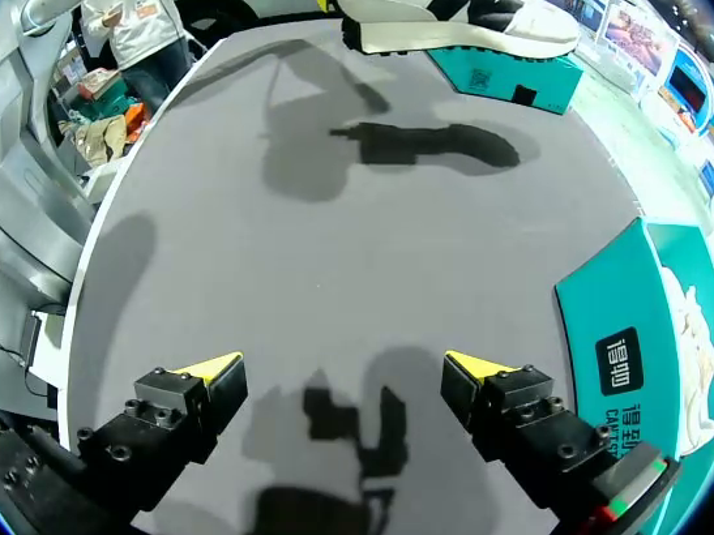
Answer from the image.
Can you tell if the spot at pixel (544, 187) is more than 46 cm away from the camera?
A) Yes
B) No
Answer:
B) No
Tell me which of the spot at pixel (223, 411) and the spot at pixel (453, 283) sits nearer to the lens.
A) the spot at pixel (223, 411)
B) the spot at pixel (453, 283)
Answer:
A) the spot at pixel (223, 411)
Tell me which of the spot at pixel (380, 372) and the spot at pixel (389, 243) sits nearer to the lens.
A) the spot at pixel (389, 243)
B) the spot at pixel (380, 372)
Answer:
B) the spot at pixel (380, 372)
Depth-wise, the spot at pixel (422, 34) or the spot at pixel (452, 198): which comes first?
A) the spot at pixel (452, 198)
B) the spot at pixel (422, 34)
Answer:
B) the spot at pixel (422, 34)
